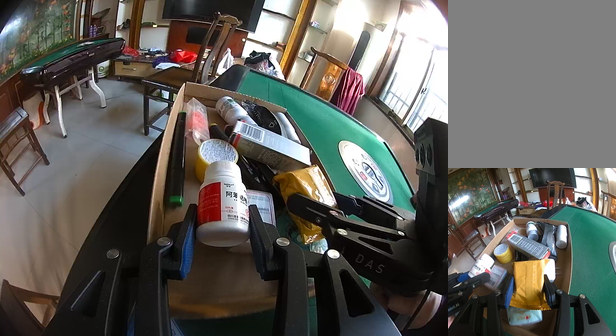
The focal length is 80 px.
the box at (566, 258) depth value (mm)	165
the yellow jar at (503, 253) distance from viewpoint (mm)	168
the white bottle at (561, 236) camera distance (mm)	195
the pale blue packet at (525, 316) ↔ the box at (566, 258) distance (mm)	141
